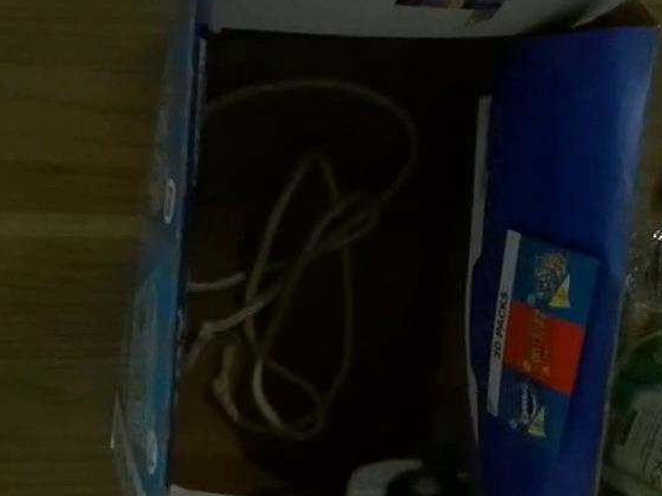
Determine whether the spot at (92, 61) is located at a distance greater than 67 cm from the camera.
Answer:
No
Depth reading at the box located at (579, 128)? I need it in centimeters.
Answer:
~32.1 cm
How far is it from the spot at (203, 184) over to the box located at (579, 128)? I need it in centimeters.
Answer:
~23.9 cm
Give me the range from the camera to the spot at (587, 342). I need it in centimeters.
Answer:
~31.7 cm
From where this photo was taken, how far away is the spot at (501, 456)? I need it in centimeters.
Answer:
~36.6 cm
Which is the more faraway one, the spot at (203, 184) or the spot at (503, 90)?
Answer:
The spot at (203, 184)
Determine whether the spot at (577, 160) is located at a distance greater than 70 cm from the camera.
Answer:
No
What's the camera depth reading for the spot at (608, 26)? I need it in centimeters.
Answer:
~32.8 cm
